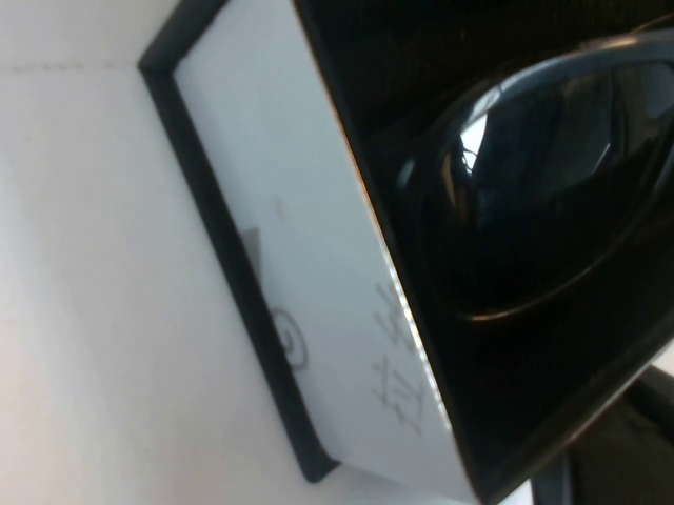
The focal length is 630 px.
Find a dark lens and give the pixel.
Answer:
(527, 201)

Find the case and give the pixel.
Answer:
(316, 274)

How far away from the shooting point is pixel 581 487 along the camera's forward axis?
0.064 metres

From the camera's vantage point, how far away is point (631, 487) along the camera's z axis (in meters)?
0.065

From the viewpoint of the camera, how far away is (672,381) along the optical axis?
0.095 meters
